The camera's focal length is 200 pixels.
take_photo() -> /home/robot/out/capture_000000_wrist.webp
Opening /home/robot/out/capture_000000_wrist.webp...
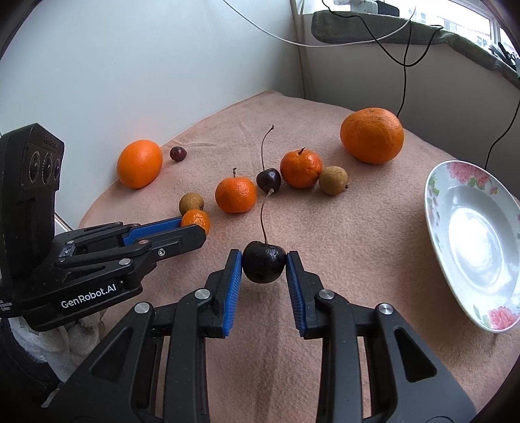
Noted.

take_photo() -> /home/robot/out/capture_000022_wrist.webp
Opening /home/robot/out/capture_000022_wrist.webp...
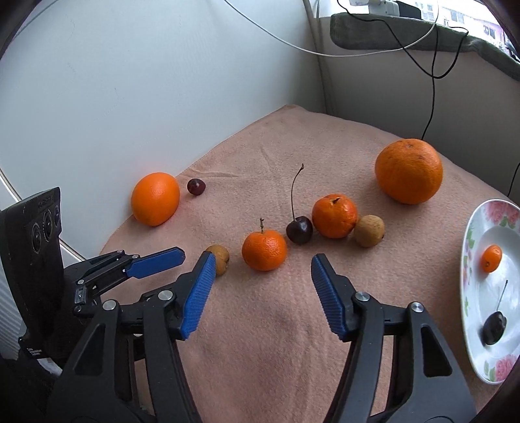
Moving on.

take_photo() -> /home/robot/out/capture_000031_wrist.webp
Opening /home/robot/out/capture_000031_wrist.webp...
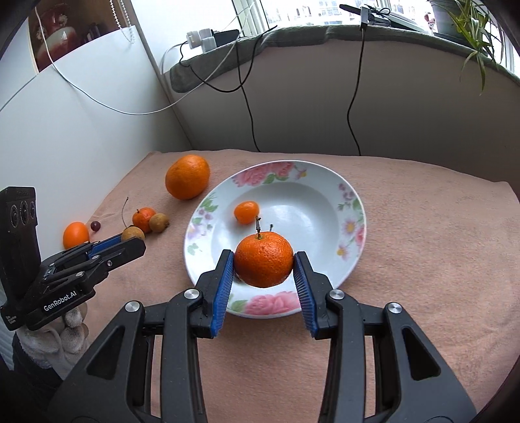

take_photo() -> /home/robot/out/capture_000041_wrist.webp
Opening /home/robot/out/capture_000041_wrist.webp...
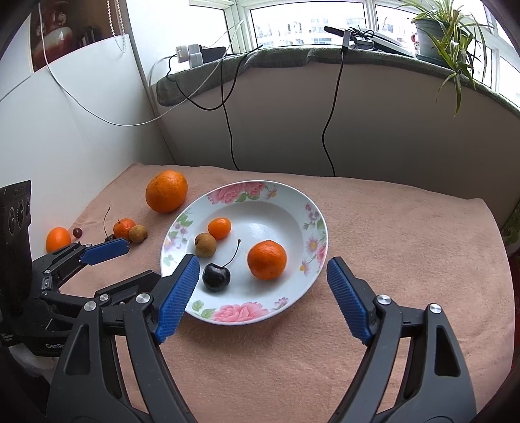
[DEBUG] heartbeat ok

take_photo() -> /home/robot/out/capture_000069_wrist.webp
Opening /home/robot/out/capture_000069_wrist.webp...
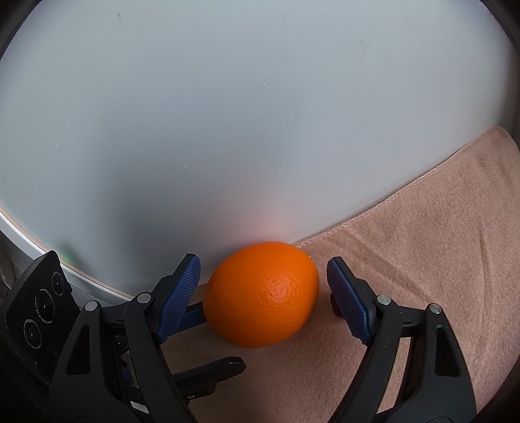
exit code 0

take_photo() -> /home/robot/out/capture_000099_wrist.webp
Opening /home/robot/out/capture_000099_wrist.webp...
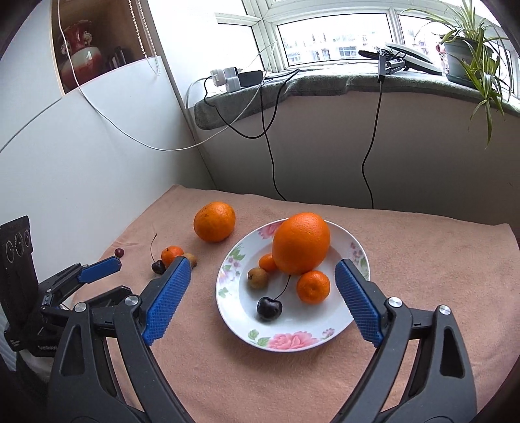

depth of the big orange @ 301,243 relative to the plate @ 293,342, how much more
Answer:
Along the viewing axis, the big orange @ 301,243 lies beyond the plate @ 293,342 by 48 millimeters.
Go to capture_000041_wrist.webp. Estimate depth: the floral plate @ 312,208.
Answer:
Judging by eye, the floral plate @ 312,208 is 211 millimeters from the camera.
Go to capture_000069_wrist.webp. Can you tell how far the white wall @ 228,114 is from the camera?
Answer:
The white wall @ 228,114 appears at a camera distance of 71 millimeters.
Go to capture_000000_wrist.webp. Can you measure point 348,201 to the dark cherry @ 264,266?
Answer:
The estimated distance from the dark cherry @ 264,266 to point 348,201 is 105 millimeters.
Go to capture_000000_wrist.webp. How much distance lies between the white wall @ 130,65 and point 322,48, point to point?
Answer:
Measured in 3D, the distance from the white wall @ 130,65 to point 322,48 is 401 millimeters.
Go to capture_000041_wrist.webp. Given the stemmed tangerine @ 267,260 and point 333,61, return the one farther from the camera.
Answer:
Looking at the stemmed tangerine @ 267,260 and point 333,61, the one further back is point 333,61.
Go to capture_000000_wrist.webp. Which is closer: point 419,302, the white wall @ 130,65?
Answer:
Of the white wall @ 130,65 and point 419,302, the one nearer the lens is point 419,302.
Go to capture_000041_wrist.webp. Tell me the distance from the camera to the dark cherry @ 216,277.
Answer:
From where the picture was taken, the dark cherry @ 216,277 is about 177 millimeters away.
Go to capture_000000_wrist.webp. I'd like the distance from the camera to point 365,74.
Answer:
The range from the camera to point 365,74 is 317 millimeters.
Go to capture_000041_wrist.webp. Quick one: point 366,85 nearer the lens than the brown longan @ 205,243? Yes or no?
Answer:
No.
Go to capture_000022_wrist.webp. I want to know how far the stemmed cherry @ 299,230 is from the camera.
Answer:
Relative to the camera, the stemmed cherry @ 299,230 sits at a depth of 168 millimeters.
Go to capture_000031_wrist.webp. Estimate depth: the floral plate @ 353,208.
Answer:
In camera coordinates, the floral plate @ 353,208 has a depth of 172 millimeters.
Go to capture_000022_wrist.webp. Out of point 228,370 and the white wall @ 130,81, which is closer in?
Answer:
Depth-wise, of point 228,370 and the white wall @ 130,81, the nearer is point 228,370.
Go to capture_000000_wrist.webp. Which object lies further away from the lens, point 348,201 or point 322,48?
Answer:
Comparing point 348,201 with point 322,48, the object at greater depth is point 322,48.
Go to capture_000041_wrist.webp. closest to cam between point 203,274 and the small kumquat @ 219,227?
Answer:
Between point 203,274 and the small kumquat @ 219,227, the lens is nearest to point 203,274.
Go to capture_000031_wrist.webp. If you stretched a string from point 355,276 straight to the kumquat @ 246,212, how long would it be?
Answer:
From point 355,276 to the kumquat @ 246,212 it is 129 millimeters.
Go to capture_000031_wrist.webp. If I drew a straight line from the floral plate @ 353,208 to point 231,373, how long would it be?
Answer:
From the floral plate @ 353,208 to point 231,373 it is 182 millimeters.
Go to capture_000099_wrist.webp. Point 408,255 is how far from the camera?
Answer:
Relative to the camera, point 408,255 sits at a depth of 204 millimeters.
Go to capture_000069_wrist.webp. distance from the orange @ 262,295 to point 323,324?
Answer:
The straight-line distance between the orange @ 262,295 and point 323,324 is 49 millimeters.
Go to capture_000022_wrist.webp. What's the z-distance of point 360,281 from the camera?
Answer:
Seen from the camera, point 360,281 lies at a depth of 136 millimeters.
